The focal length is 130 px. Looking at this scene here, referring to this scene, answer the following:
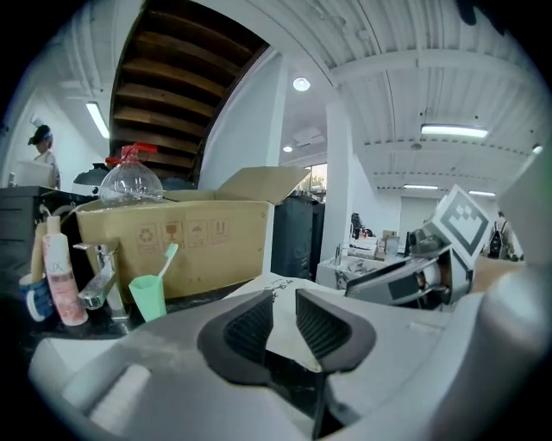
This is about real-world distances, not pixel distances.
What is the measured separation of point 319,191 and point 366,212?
2.054 m

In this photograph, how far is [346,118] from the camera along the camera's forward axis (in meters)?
1.146

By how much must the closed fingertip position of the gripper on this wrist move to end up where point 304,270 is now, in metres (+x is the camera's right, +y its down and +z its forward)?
(0.226, 0.367, 1.043)

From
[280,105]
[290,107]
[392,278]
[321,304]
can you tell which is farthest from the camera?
[290,107]

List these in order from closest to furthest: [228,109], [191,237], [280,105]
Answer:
[191,237] < [280,105] < [228,109]

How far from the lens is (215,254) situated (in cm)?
33.6

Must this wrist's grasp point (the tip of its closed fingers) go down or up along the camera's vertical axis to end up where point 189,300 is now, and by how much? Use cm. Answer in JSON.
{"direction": "down", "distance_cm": 15.1}

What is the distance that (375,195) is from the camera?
4424 mm

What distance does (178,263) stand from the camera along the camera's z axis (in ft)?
0.887

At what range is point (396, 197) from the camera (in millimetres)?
3944

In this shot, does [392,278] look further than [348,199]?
No

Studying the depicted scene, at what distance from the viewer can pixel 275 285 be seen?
307 millimetres

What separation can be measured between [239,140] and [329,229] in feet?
3.948

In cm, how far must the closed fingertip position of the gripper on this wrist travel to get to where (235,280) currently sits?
35.8

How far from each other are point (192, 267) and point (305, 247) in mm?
974

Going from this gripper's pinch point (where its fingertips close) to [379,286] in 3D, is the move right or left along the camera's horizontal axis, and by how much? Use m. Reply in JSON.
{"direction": "right", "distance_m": 0.091}

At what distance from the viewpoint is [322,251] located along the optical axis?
1.337m

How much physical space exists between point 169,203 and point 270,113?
88.0 centimetres

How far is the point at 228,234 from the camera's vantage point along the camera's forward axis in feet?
1.152

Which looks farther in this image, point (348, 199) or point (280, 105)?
point (348, 199)

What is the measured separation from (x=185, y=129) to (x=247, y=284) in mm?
1894

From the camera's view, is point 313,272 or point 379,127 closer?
point 313,272

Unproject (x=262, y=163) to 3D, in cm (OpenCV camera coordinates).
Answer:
(-10.3, -37.5, 74.5)

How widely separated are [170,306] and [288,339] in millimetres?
292

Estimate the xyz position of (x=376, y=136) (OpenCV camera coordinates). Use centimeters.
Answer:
(190.2, -173.7, 191.2)

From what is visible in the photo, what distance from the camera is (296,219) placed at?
102.2 cm

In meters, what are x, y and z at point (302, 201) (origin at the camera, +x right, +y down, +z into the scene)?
(0.190, -0.196, 1.066)
